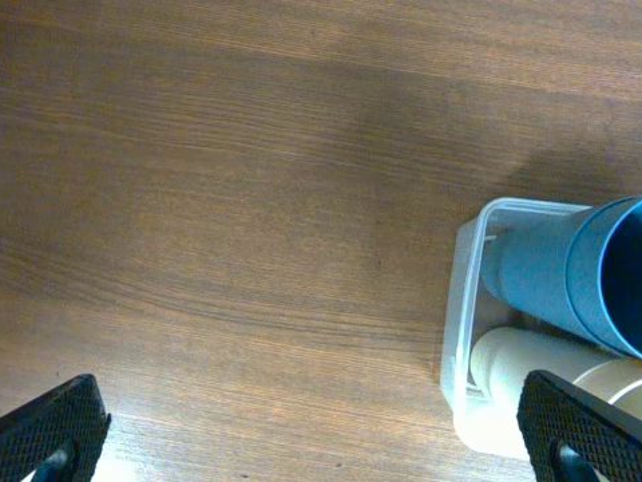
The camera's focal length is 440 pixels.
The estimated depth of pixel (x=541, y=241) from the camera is 28 cm.
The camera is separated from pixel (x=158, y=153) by 43 cm.
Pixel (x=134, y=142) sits 43 cm from the camera.
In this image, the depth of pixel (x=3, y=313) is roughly 43 cm.
